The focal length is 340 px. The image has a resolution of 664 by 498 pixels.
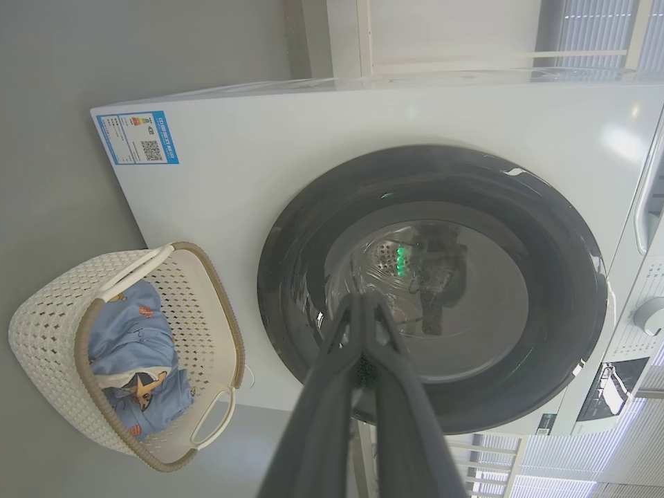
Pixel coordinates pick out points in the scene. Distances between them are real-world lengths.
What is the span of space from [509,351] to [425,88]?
1.252ft

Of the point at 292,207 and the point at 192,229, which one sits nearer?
the point at 292,207

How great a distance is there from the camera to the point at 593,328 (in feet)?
1.28

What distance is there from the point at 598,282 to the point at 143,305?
545 millimetres

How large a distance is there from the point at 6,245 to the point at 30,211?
0.04m

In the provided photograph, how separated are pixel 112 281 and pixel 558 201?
1.558 feet

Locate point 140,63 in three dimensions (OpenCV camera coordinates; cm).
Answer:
(-28.6, -27.8, 53.3)

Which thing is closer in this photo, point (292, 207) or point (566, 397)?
point (292, 207)

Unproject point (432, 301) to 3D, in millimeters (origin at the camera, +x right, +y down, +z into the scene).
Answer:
(157, 84, 522)

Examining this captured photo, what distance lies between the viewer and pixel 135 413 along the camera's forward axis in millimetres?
459

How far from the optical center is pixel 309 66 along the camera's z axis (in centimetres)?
89.1

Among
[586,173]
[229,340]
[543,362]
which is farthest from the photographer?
[229,340]

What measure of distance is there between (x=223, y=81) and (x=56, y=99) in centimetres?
36.5

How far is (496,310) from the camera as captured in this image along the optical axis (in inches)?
18.82

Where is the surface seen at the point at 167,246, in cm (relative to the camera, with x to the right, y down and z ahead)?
(-19.4, -0.3, 42.9)

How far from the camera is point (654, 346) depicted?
42.5 cm

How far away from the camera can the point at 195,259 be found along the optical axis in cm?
50.2

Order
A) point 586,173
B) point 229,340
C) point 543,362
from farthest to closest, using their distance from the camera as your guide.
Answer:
point 229,340, point 543,362, point 586,173

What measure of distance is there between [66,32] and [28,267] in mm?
280

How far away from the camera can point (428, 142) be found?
1.171 feet

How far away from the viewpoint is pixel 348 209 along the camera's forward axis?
1.310 ft

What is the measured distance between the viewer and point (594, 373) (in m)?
0.47

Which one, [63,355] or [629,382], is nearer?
[63,355]
